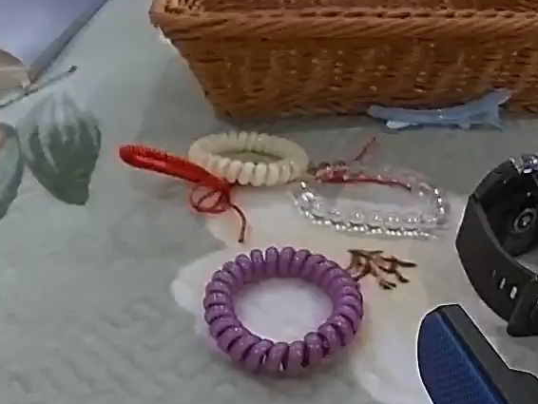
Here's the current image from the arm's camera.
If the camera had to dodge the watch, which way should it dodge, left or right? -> left
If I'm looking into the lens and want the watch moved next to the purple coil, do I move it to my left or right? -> right
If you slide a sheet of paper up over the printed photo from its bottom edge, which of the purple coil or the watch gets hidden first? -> the purple coil
